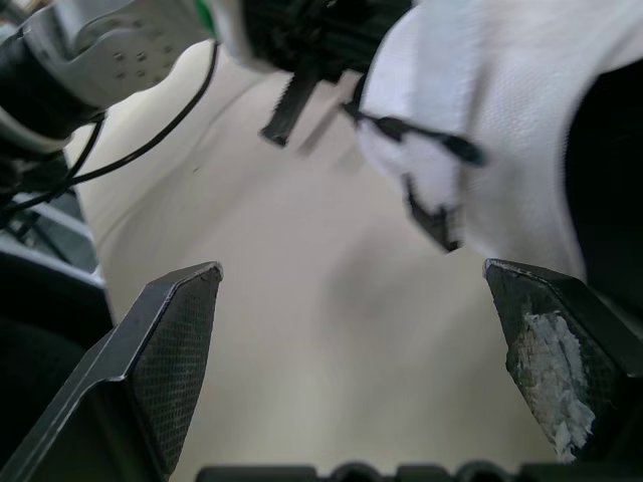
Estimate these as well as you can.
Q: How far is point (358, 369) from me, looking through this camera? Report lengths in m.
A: 0.133 m
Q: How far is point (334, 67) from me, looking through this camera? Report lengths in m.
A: 0.185 m
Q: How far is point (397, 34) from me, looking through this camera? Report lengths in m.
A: 0.110 m
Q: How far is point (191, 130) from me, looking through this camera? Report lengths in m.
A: 0.297 m
